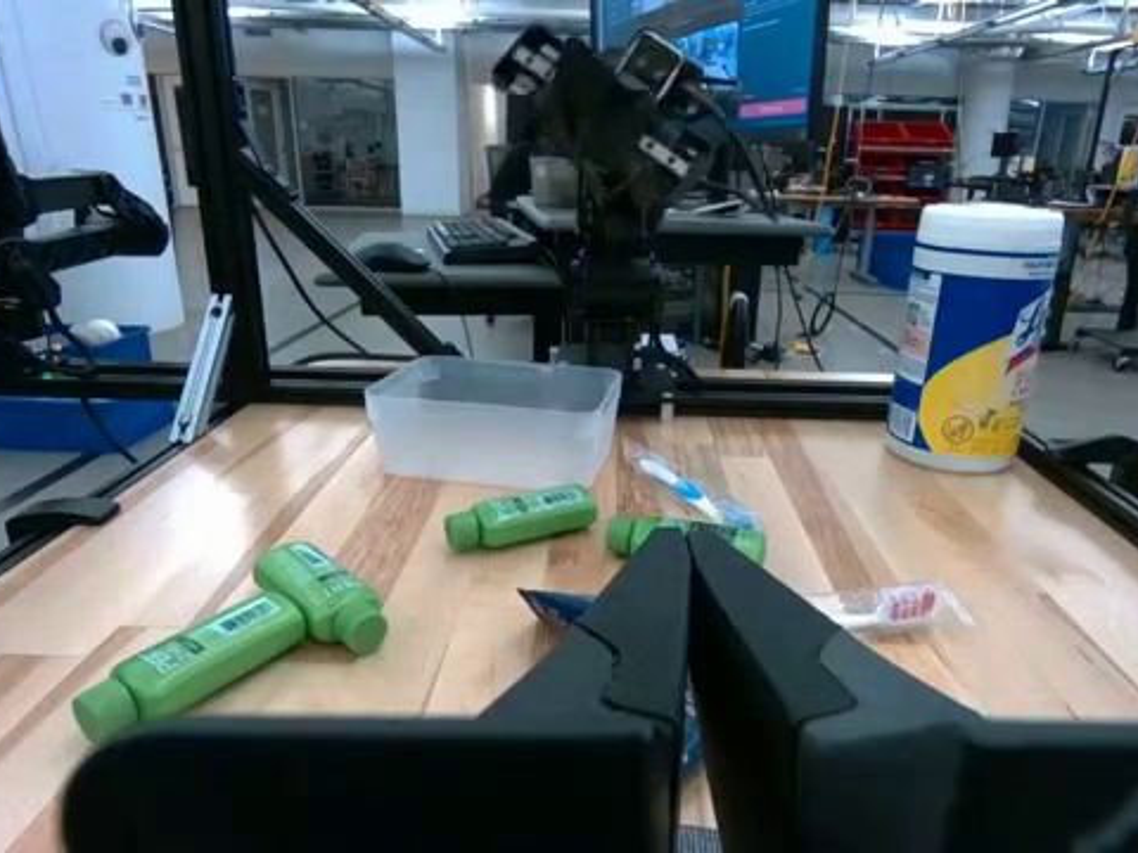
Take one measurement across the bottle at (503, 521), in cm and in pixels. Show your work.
Actual span ≈ 10.0 cm
Edges: (446, 533), (595, 503)
Span in the image = √((595 − 446)² + (533 − 503)²) = 152 px
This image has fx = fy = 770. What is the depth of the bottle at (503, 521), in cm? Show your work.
Distance from the camera = focal length × actual span / span in the image = 770 × 10.0 / 152 = 50.7 cm
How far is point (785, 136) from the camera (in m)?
1.01
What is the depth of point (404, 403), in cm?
56.6
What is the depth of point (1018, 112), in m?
4.87
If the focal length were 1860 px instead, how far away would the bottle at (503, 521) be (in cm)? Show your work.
Distance from the camera = focal length × actual span / span in the image = 1860 × 10.0 / 152 = 122.4 cm
